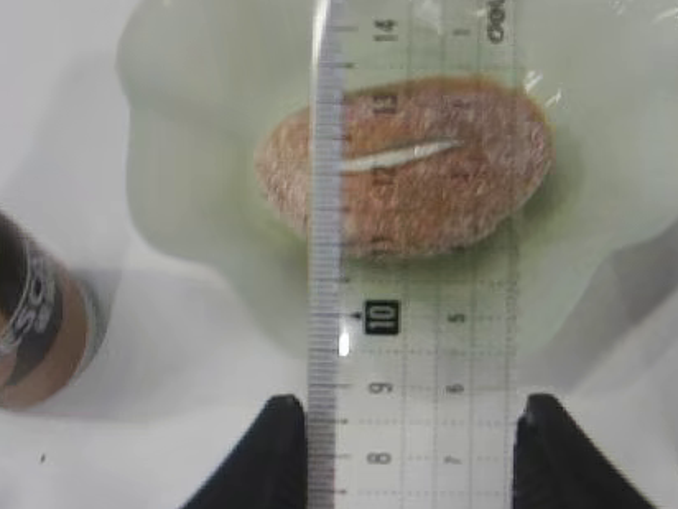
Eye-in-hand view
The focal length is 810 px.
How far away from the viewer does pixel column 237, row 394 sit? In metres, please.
0.323 m

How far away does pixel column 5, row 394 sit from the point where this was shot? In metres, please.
0.300 m

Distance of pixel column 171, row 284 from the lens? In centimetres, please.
34.1 cm

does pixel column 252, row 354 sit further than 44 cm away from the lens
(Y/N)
N

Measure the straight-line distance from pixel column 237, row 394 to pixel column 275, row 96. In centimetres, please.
12.9 cm

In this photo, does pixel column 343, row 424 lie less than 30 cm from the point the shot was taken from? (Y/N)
Y

